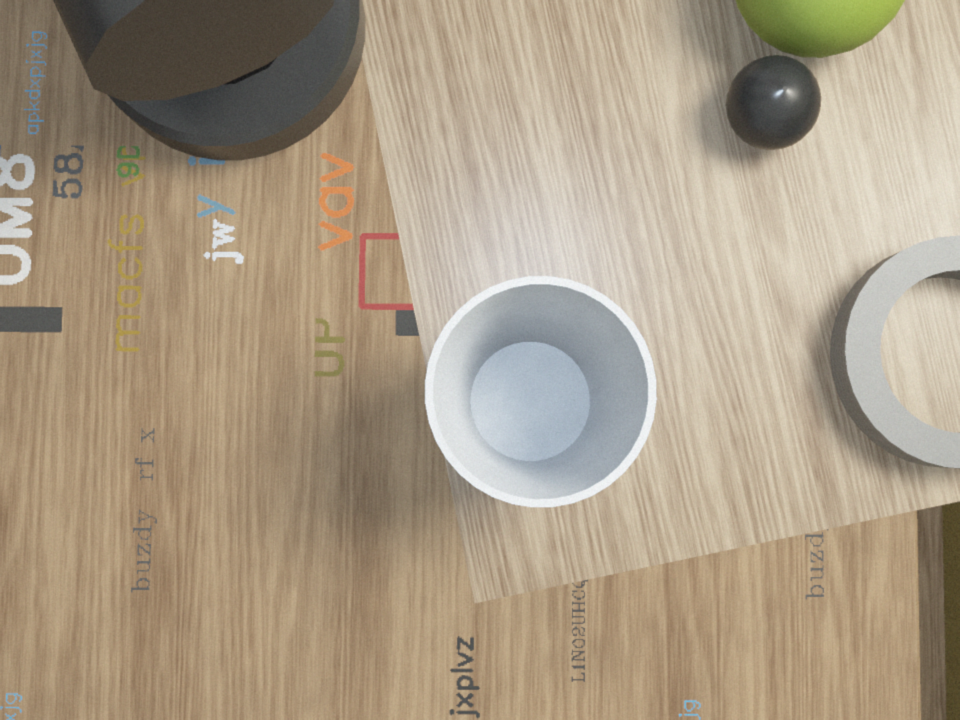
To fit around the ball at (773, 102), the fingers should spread 4.2 centimetres.
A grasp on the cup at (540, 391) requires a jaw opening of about 9.0 centimetres.
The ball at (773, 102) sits 52.7 centimetres from the camera.
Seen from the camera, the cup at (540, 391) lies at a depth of 55.6 centimetres.
